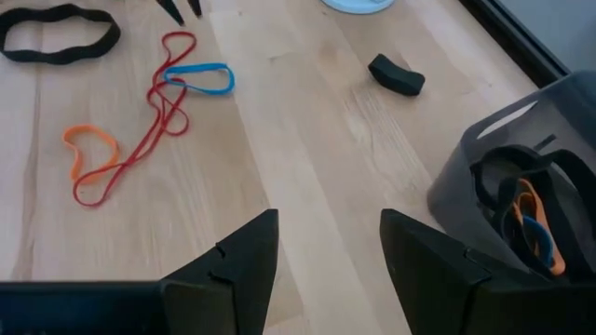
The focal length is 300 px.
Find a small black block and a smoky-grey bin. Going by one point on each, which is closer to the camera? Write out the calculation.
Small black block: pixel (396, 74), depth ~ 29.4 cm
Smoky-grey bin: pixel (521, 205), depth ~ 22.8 cm
Compare the depths: 22.8 < 29.4
Answer: smoky-grey bin
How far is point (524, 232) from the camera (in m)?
0.22
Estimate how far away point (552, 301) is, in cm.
4.2
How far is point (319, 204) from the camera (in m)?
0.25
